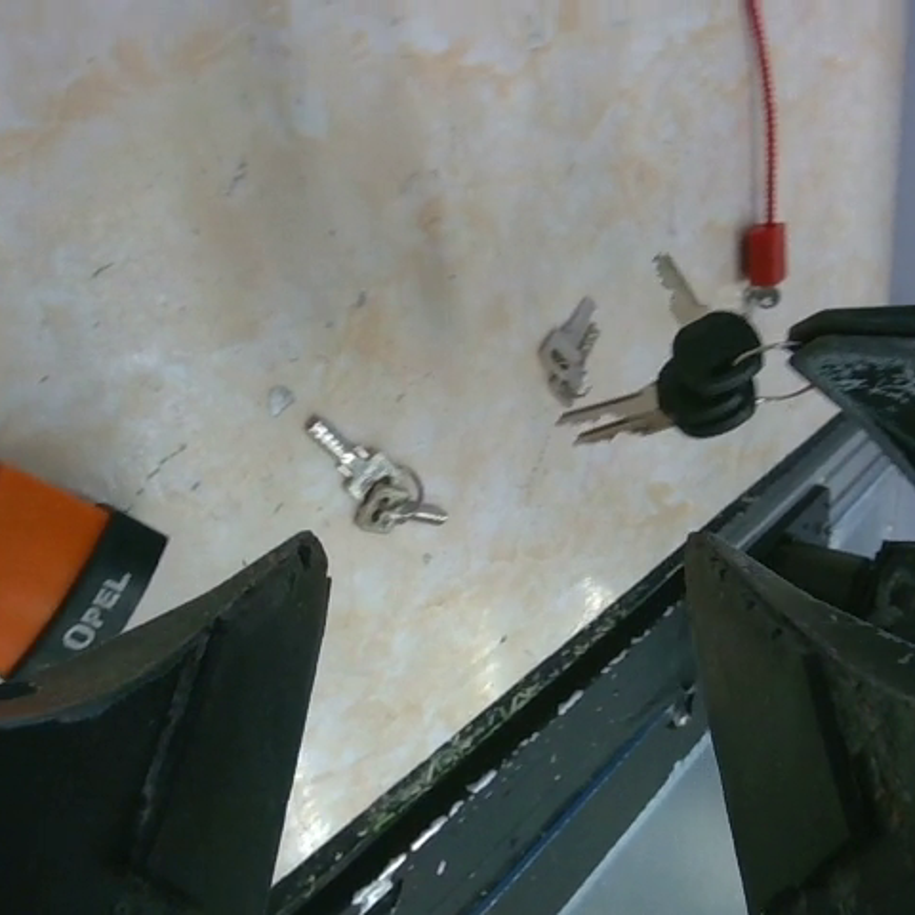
Q: Does the small orange padlock appear on the right-hand side relative to the gripper?
A: no
Q: How far does the hand need to go straight ahead to be even with the silver key at (567, 344)? Use millimetres.
A: 164
Q: How far do I shift left or right to line up with the silver key at (567, 344)? Use millimetres.
A: right by 25
